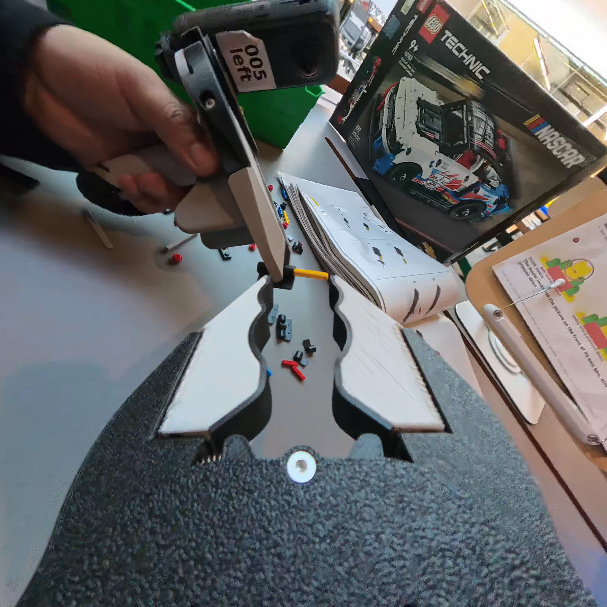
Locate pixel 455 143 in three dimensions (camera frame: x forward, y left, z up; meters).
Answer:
(0.442, -0.263, 0.278)

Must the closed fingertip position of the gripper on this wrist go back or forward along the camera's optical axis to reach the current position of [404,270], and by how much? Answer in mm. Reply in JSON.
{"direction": "forward", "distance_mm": 172}

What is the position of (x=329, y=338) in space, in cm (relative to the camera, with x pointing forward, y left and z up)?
(27.7, -2.8, -3.8)

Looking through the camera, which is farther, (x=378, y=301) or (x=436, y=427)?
(x=378, y=301)

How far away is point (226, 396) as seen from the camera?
7.0cm

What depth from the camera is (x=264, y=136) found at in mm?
402

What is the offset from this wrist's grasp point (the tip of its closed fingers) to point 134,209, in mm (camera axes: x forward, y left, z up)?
(37, 126, 56)

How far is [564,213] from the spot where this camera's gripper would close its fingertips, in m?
0.431

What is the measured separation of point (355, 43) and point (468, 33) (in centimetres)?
480.2

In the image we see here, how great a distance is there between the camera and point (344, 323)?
100 millimetres

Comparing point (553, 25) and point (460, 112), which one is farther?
point (553, 25)

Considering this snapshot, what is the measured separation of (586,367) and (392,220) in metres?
0.378

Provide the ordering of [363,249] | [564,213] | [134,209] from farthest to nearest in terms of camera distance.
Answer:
[564,213] > [363,249] > [134,209]

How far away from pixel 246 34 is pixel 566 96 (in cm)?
750.9

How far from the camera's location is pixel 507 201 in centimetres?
39.6

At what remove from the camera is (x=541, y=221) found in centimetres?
128.8

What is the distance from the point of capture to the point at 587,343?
1.123ft

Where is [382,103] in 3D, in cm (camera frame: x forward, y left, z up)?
(53.0, -16.4, 41.6)

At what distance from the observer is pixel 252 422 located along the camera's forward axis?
7.0 centimetres

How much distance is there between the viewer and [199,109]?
0.139 meters

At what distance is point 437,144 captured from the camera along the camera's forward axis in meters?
0.464

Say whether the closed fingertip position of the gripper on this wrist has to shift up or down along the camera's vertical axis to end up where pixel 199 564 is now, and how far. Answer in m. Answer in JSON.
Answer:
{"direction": "down", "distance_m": 0.055}

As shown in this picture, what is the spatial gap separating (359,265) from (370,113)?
460 millimetres

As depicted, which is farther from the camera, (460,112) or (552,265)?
(460,112)

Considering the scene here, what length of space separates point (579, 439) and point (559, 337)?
0.452 feet

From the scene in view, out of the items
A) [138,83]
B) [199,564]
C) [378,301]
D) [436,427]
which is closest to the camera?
[199,564]

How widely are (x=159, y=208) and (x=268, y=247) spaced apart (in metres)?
0.101
